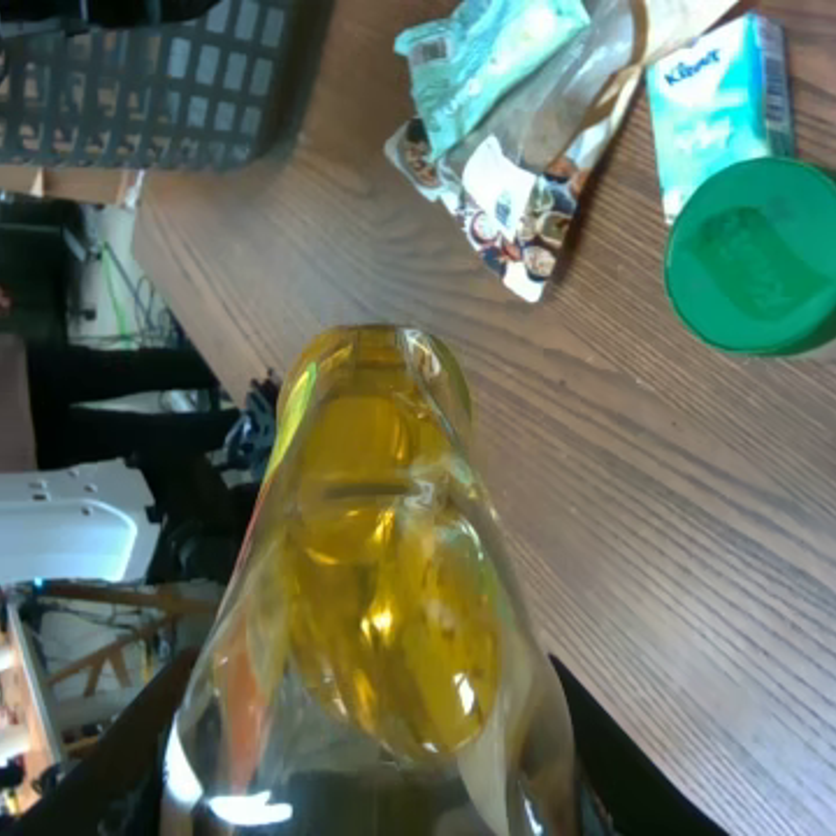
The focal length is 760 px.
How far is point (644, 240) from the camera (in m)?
0.376
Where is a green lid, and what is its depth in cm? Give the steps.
Location: (774, 258)
Edge pixels: (774, 159), (774, 354)
Size in pixels = 354 - 159 = 195 px
True size ≈ 6.3 cm
Distance = focal length * true size / size in pixels = 760 * 6.3 / 195 = 24.6 cm
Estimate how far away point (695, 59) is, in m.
0.323
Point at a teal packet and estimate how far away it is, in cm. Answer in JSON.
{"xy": [474, 54], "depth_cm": 40.3}
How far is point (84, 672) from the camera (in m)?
2.930
